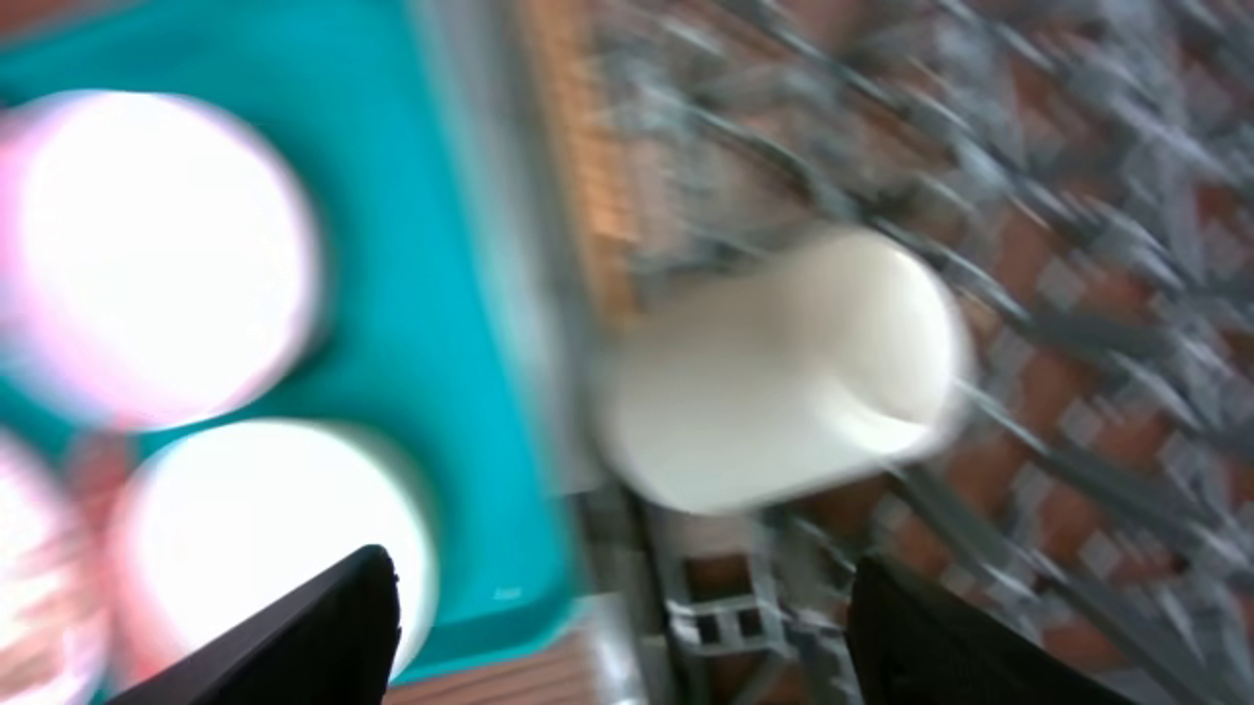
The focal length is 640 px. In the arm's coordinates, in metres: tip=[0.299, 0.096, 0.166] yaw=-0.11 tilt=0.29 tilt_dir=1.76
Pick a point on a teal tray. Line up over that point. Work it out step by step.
Teal tray: pixel (310, 65)
Going straight down, the gripper lands at: (646, 439)
Gap right in the image ≈ -0.143 m
Gap up in the image ≈ 0.124 m
Image right, in the arm's axes = (cos(yaw), sin(yaw)) = (cos(-0.11), sin(-0.11)) = (0.994, -0.110)
Image up, in the arm's axes = (-sin(yaw), cos(yaw)) = (0.110, 0.994)
Move = gap right × image right + gap up × image up = -0.143 × (0.994, -0.110) + 0.124 × (0.110, 0.994) = (-0.129, 0.139) m
Goal = tip + move = (0.299, 0.096) + (-0.129, 0.139) = (0.170, 0.235) m
Length of the move = √((-0.129)² + 0.139²) = 0.190 m
Lined up before moving (within 0.02 m)? 0.190 ≥ 0.02, so no
